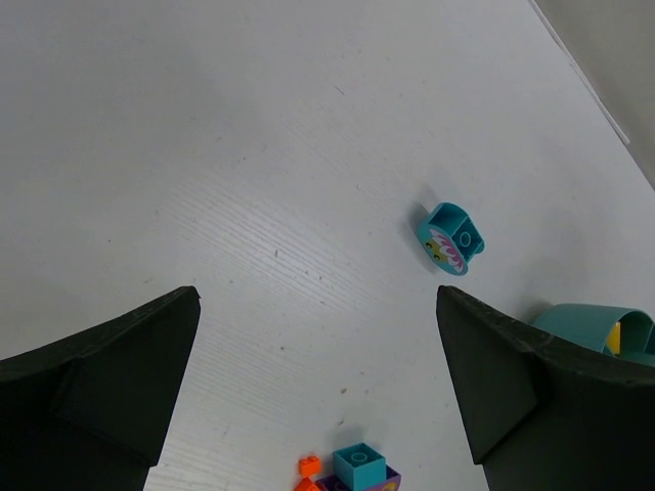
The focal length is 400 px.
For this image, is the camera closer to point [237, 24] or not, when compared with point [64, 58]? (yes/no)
No.

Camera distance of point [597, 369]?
About 7.0 centimeters.

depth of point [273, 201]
About 30.5 centimeters.

